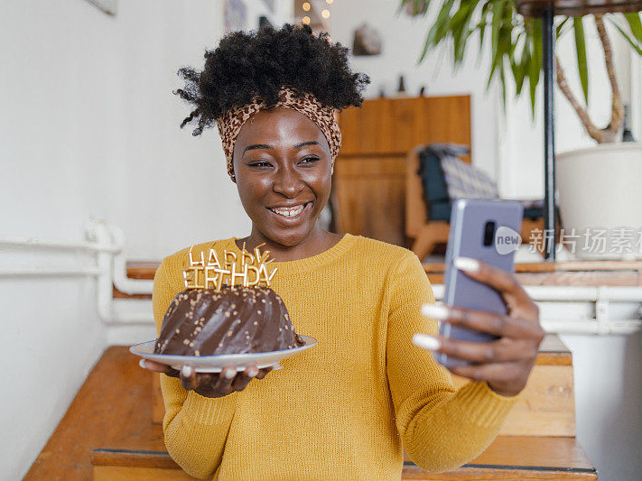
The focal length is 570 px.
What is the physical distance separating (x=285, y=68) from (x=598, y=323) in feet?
4.08

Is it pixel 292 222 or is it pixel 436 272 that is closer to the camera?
pixel 292 222

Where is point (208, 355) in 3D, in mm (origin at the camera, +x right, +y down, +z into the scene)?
(-153, 156, 784)

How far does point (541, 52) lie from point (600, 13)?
0.84 ft

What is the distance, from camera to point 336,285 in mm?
1107

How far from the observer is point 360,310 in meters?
1.09

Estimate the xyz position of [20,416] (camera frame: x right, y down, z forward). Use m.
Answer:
(-0.77, 0.45, 1.49)

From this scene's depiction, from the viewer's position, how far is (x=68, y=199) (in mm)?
1665

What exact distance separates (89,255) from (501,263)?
58.4 inches

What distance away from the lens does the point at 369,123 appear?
4992 mm

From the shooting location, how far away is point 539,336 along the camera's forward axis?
618 millimetres

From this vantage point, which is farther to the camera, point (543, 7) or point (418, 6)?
point (418, 6)

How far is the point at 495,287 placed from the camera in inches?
23.6

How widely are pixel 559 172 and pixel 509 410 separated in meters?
1.47

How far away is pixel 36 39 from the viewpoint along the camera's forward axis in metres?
1.53

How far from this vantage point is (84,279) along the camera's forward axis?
1761 mm

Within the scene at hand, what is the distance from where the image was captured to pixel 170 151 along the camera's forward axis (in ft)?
7.87

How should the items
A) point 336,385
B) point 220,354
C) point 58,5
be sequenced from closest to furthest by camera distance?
point 220,354 < point 336,385 < point 58,5

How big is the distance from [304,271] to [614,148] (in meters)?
1.25

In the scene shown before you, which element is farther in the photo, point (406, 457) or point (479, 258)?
point (406, 457)

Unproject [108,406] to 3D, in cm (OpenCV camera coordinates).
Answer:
(-61, 48, 168)

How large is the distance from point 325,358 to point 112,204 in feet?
3.74

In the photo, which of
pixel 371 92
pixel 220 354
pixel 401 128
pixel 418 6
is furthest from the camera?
pixel 371 92
